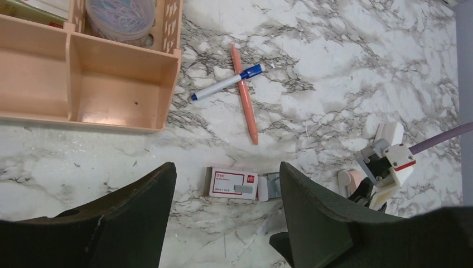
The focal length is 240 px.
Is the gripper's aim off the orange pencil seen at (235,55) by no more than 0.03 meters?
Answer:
no
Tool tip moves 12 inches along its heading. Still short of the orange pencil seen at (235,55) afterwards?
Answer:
no
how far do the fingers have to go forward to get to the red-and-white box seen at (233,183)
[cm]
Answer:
The forward offset of the red-and-white box seen at (233,183) from the gripper's fingertips along the gripper's axis is 7.3 centimeters.
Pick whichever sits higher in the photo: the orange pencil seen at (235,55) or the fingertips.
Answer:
In the photo, the orange pencil seen at (235,55) appears higher than the fingertips.
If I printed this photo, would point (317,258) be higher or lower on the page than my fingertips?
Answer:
Point (317,258) is lower in the photo.
